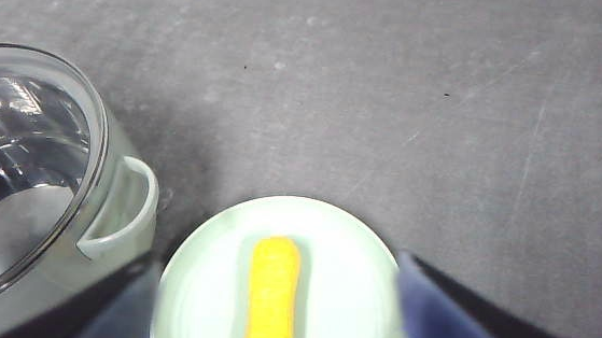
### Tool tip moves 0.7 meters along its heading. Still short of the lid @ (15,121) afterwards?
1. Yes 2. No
2

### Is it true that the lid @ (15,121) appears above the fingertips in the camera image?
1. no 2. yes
2

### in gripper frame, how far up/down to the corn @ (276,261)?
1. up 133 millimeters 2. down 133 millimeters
2

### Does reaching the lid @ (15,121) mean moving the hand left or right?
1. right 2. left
2

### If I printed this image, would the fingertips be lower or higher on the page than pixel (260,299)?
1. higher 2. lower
1

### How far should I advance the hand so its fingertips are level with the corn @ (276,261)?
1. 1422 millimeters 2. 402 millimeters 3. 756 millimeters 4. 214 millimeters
4

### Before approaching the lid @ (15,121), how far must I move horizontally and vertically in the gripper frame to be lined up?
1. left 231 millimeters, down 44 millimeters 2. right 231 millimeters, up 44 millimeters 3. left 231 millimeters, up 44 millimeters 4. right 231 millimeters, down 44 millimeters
1

